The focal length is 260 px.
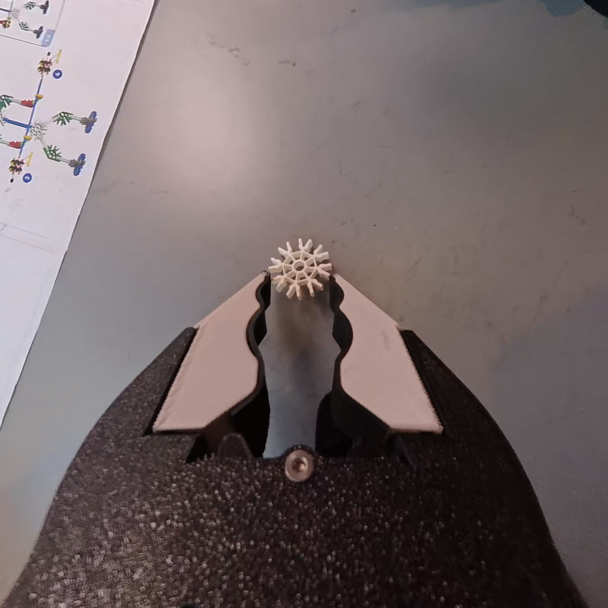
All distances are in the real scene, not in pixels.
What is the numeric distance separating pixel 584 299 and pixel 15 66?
41.3cm

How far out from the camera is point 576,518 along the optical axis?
145 mm

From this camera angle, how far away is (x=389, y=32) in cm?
17.0

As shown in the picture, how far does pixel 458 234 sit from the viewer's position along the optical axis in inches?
6.29

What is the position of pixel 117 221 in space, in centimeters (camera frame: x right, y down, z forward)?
(-12.7, -5.6, 17.3)

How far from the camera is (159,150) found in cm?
17.5

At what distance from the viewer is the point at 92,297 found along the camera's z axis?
0.559ft

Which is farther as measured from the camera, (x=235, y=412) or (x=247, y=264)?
(x=247, y=264)

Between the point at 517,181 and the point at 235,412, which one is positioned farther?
the point at 517,181

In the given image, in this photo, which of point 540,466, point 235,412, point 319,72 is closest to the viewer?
point 235,412

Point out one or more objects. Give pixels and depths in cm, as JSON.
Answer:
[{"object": "white snowflake-shaped connector", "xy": [298, 272], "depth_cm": 14.9}, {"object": "grey table", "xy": [427, 148], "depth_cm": 16.4}]

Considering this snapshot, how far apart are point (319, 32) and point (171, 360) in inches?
8.99

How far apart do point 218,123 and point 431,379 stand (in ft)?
0.654

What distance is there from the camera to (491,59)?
16.4cm

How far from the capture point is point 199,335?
0.091m

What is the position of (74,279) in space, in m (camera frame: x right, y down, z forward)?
(-0.155, -0.017, 0.172)

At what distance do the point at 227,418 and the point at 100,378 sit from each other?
0.154 meters

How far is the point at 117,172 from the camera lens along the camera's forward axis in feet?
0.574
